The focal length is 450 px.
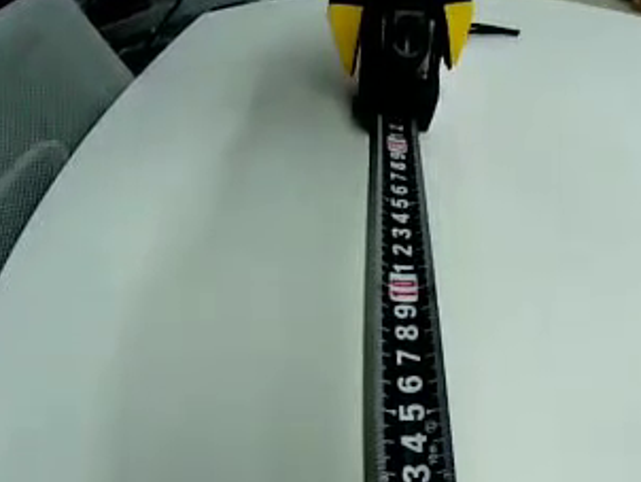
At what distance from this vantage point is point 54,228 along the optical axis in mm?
264

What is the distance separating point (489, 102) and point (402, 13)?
10.0cm

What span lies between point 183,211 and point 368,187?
103 millimetres

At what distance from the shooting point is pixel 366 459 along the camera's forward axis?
13.0 centimetres

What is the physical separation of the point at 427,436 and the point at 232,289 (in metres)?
0.110

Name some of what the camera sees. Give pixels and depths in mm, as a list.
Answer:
- blade (402, 321): 157 mm

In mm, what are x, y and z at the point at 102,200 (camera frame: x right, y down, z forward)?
(-144, -32, 272)

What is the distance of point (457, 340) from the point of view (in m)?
0.161

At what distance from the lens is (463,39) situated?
0.880ft

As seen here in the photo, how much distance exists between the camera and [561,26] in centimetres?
43.4

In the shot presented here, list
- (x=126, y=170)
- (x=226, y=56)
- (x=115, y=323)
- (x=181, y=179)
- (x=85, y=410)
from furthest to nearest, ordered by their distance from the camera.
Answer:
(x=226, y=56) > (x=126, y=170) > (x=181, y=179) > (x=115, y=323) > (x=85, y=410)

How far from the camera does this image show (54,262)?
239 millimetres

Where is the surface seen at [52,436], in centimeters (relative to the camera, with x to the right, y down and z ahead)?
(-12.4, 7.5, 15.9)

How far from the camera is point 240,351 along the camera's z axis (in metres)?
0.173

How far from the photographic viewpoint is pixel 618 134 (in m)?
0.255

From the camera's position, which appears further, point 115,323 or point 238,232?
point 238,232

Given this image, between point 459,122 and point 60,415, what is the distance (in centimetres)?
27.4

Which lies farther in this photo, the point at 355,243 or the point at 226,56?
the point at 226,56
